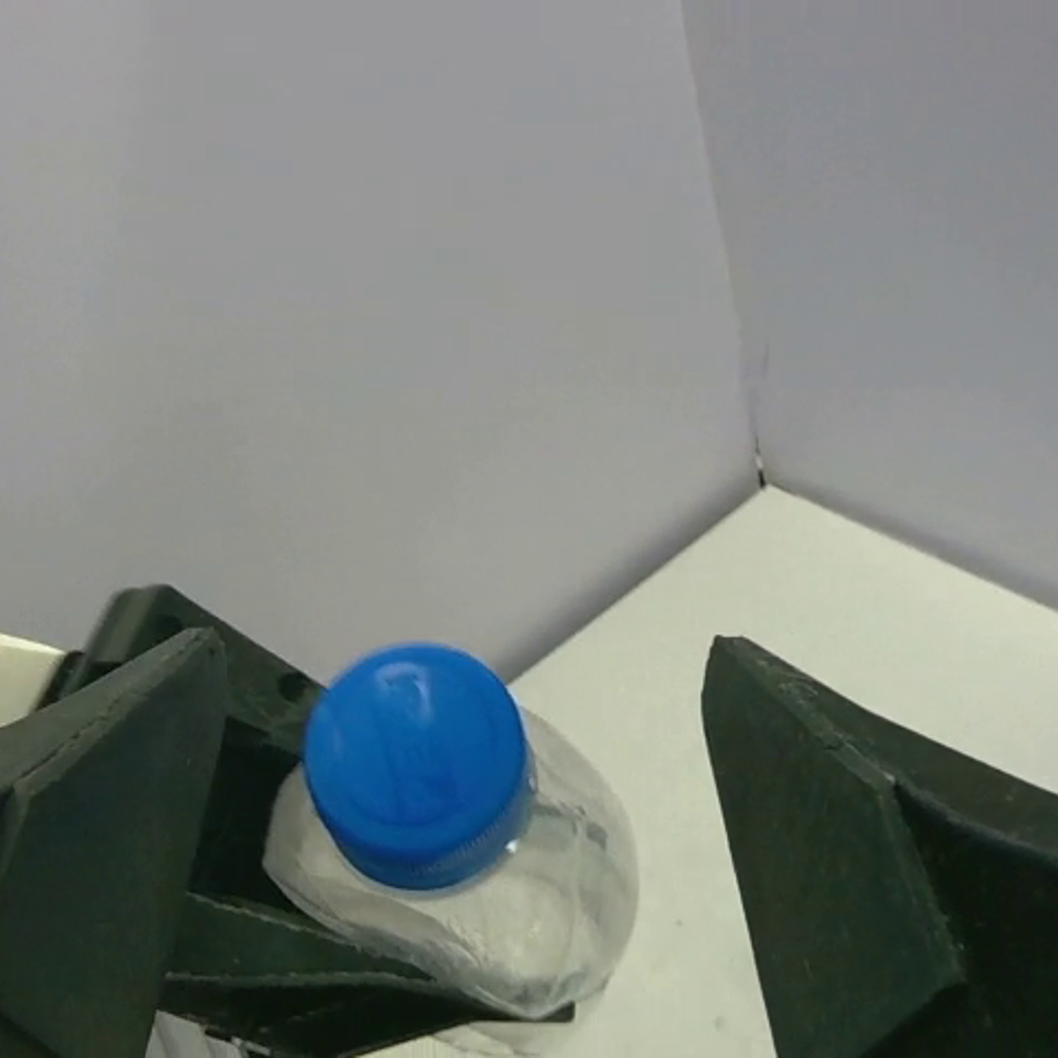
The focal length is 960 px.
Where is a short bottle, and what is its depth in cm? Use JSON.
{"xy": [450, 849], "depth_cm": 12.3}
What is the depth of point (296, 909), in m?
0.233
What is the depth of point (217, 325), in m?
0.660
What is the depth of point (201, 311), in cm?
65.0
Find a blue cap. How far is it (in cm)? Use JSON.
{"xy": [419, 770], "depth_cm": 12.4}
